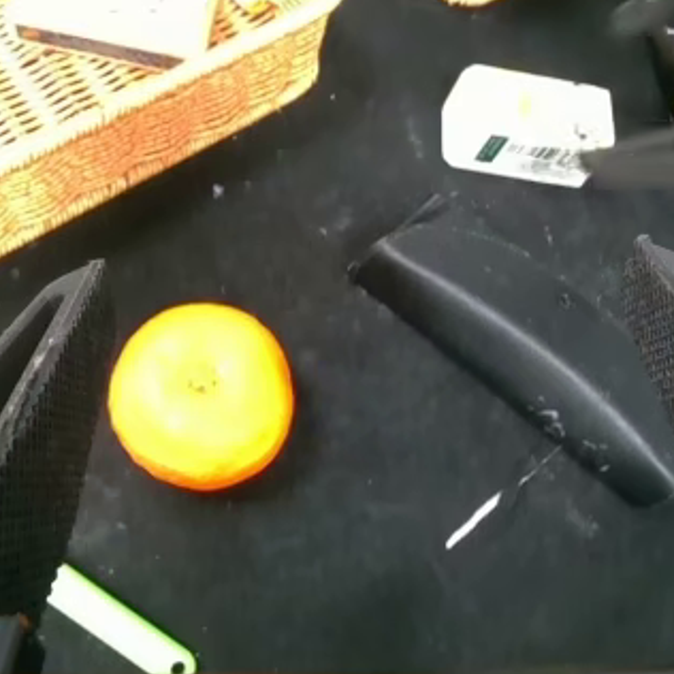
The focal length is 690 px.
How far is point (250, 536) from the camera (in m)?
0.292
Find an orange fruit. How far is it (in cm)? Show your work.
Position in the image: (201, 387)
Opposite edges: (201, 303), (201, 489)
Size in pixels = 489 − 303 = 186 px
Physical size ≈ 7.2 cm
Distance from the camera = focal length × physical size ÷ size in pixels = 690 × 7.2 ÷ 186 = 26.7 cm
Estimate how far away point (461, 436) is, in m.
0.325
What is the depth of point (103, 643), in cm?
26.8
